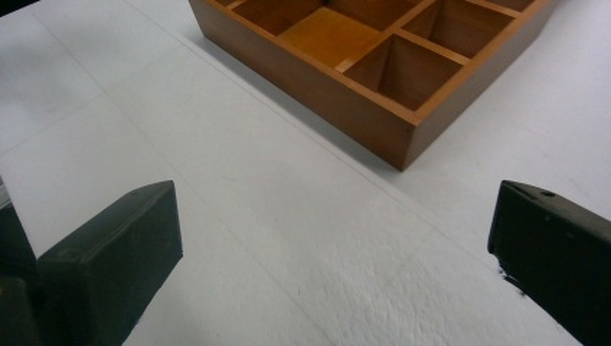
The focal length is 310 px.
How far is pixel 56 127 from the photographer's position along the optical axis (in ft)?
0.931

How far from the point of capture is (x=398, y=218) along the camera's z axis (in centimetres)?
20.2

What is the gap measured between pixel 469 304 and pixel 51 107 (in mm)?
382

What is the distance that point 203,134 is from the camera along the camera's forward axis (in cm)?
25.9

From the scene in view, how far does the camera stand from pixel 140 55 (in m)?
0.328

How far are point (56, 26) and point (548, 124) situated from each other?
1.705 ft

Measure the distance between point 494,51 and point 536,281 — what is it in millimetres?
175

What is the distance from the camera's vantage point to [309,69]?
220mm

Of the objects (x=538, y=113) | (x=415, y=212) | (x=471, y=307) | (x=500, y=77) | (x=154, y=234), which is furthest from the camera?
(x=500, y=77)

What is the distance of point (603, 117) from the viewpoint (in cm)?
22.7

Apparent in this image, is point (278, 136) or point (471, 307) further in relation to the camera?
point (278, 136)

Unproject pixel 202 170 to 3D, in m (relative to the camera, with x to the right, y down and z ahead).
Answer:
(-0.078, -0.001, 0.240)

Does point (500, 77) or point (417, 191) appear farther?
point (500, 77)

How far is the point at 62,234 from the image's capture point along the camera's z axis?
0.225m

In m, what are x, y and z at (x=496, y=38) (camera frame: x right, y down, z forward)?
(0.127, -0.089, 0.206)

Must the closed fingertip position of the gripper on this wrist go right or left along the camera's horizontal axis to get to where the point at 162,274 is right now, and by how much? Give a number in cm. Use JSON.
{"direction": "left", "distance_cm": 4.5}

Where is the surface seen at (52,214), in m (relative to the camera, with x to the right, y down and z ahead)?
(-0.191, 0.031, 0.235)

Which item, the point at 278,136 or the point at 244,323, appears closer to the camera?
the point at 244,323

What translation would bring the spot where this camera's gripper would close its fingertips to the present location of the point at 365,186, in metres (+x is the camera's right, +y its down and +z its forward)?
(0.033, 0.003, 0.104)

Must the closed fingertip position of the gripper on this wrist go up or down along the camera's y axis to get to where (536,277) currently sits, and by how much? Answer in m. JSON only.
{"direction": "down", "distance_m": 0.019}

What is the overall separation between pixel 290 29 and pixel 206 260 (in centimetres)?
23.8

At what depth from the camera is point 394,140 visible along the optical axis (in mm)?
199

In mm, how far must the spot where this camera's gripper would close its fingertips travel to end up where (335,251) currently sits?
93

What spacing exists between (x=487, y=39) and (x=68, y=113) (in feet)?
1.209

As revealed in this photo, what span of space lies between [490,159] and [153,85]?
29.6 centimetres

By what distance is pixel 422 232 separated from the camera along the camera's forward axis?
195 mm

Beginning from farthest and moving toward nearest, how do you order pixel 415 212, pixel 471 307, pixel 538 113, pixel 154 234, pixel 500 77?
1. pixel 500 77
2. pixel 538 113
3. pixel 415 212
4. pixel 471 307
5. pixel 154 234
